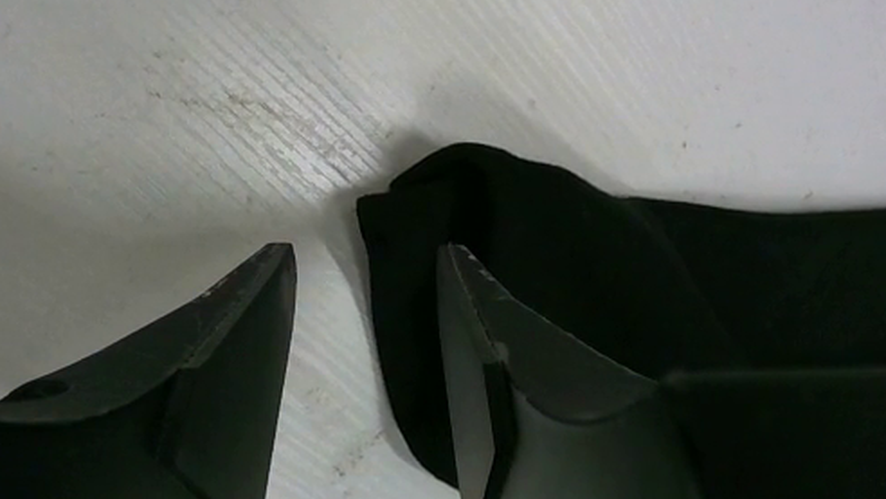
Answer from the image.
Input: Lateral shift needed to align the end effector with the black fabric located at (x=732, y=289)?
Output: right: 12.5 cm
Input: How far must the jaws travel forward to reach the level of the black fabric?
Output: ~4.3 cm
